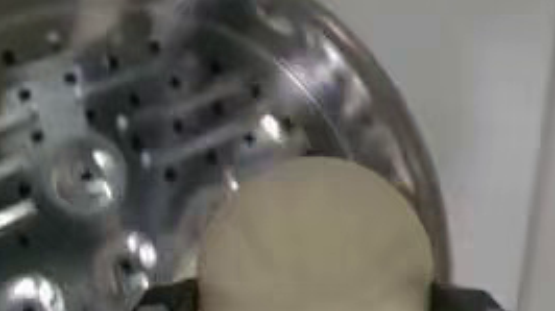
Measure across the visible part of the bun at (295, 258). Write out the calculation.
Real size ≈ 7.8 cm
Edge pixels: (199, 258), (432, 258)
Apparent size = 432 - 199 = 233 px
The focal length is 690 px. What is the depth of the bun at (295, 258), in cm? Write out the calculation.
Distance from the camera = focal length · real size / apparent size = 690 · 7.8 / 233 = 23.1 cm
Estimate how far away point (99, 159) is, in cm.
36.1
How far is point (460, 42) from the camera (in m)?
0.617
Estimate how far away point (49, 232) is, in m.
0.348
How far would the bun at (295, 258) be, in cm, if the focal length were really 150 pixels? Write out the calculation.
Distance from the camera = focal length · real size / apparent size = 150 · 7.8 / 233 = 5.0 cm
